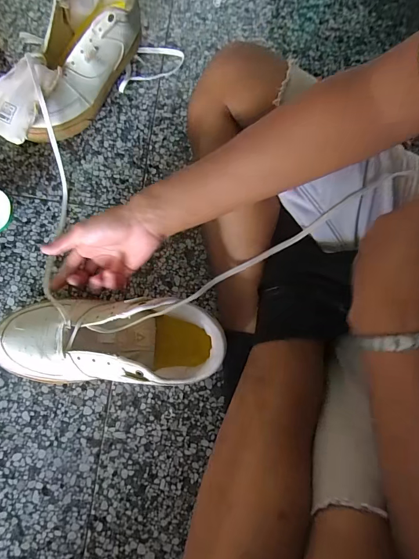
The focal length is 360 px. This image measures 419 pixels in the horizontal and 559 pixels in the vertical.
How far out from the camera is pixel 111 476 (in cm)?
42.7

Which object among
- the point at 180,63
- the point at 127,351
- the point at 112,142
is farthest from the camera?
the point at 180,63

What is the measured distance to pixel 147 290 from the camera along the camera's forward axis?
506mm

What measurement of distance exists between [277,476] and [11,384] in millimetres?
342

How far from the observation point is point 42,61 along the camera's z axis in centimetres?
48.8

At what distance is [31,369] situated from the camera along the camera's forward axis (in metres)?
0.391

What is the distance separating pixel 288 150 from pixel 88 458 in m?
0.426

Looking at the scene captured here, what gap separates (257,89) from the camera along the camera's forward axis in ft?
1.428

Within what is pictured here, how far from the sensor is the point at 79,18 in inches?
21.95

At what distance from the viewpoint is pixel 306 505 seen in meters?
0.319

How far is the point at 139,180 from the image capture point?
55.5 centimetres

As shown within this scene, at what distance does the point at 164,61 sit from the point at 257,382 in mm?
555

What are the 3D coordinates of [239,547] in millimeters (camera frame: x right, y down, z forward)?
(18, 227, 298)

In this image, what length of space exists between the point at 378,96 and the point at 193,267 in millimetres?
286

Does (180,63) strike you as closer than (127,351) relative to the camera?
No

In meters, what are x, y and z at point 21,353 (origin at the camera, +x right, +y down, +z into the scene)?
(-0.229, 0.089, 0.384)

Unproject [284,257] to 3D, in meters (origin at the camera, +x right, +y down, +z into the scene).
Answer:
(0.076, -0.022, 0.446)

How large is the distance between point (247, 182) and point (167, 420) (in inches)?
12.21

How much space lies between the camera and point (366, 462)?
338 mm

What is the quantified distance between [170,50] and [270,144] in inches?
15.61

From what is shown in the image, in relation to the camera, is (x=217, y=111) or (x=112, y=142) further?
(x=112, y=142)

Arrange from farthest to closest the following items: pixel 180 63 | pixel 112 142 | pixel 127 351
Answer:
pixel 180 63, pixel 112 142, pixel 127 351

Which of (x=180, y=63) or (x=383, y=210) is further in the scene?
(x=180, y=63)
